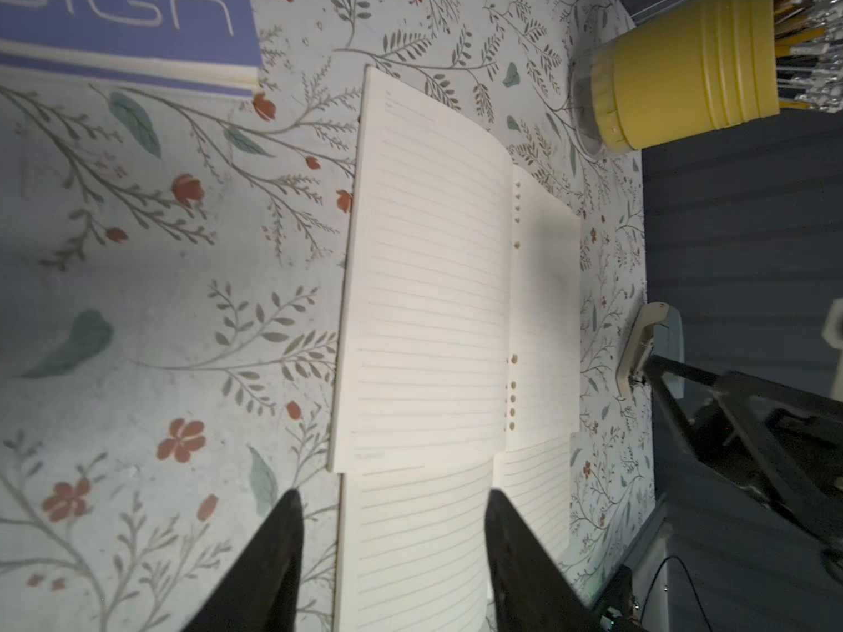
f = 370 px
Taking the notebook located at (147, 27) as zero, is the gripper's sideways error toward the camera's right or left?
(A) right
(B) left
A
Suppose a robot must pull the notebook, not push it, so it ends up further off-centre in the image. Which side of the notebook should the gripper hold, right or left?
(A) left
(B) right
A
